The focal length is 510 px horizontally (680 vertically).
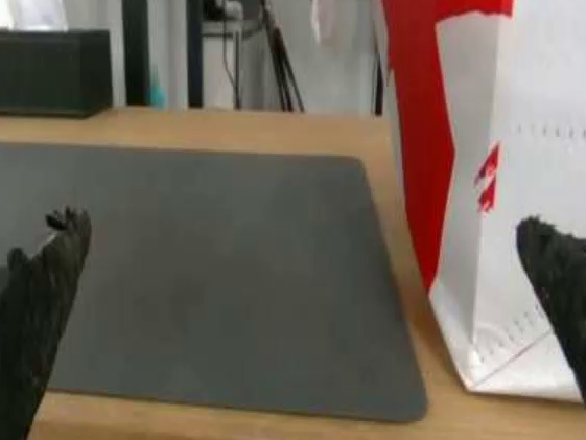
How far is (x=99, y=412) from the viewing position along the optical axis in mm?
244

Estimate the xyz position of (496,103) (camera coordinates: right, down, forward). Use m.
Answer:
(0.087, -0.037, 0.222)

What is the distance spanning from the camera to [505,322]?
0.238 m

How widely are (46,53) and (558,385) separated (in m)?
0.733

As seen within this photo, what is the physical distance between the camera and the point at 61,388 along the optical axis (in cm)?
25.5

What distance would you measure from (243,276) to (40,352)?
0.883 feet

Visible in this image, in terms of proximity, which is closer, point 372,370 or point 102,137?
point 372,370

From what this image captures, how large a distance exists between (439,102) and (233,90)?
186.2 centimetres

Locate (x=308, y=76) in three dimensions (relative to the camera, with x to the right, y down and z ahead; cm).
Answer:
(9.4, -63.3, 305.5)

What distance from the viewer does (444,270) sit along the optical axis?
0.827 ft

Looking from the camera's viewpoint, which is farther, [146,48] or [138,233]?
[146,48]

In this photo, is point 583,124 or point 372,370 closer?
point 583,124

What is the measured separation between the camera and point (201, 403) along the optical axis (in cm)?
25.1

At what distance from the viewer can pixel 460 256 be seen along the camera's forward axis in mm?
243

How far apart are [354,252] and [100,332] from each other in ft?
0.650

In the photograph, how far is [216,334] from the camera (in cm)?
30.3

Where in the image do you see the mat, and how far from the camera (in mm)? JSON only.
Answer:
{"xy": [138, 281], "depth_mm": 354}

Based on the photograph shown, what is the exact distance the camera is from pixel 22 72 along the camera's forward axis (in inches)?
29.15
